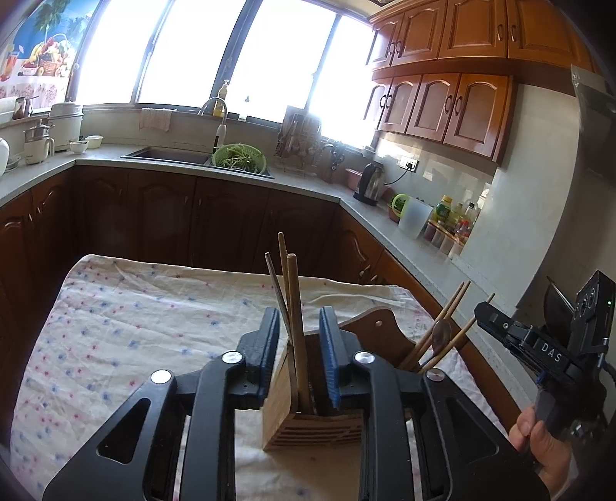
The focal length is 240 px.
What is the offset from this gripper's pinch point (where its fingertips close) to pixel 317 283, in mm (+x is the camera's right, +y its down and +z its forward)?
(44, 29, 357)

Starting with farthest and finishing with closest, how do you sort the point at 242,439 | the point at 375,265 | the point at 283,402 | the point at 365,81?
the point at 365,81
the point at 375,265
the point at 242,439
the point at 283,402

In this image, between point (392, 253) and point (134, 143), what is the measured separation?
5.412ft

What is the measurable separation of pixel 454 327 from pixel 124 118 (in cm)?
200.8

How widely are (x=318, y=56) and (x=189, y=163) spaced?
4.325 ft

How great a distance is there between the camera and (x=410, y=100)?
104.0 centimetres

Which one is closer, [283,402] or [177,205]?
[283,402]

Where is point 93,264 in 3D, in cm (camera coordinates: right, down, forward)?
(-38.4, 2.1, 32.8)

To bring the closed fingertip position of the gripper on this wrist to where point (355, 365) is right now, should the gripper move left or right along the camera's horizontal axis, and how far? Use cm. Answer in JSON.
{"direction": "right", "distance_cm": 2.1}

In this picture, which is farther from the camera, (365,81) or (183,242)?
(365,81)

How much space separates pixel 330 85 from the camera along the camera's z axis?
150.2 cm

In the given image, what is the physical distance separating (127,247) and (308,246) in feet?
3.274

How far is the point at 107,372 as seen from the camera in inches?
7.92

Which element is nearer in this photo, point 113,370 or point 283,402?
point 283,402

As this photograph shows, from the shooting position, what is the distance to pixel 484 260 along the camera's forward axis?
0.696 m

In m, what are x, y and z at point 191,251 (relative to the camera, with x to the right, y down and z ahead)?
(-0.543, -0.006, 1.147)

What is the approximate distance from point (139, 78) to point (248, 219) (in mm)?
1446

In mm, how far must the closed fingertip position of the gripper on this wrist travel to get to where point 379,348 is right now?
122

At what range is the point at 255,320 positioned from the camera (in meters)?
0.379

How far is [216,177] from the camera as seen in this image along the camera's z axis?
993 millimetres

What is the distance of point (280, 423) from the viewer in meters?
0.155

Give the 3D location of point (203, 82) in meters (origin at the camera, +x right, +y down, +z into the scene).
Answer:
(-0.670, -1.226, 1.288)

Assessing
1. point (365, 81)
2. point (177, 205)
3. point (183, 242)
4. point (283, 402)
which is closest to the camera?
point (283, 402)

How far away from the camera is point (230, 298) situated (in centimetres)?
39.9

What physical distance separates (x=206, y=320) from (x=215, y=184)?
0.815 metres

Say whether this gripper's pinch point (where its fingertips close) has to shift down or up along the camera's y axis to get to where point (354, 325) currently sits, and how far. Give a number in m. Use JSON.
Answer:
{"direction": "down", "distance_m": 0.026}

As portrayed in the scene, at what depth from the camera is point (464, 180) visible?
100.2 centimetres
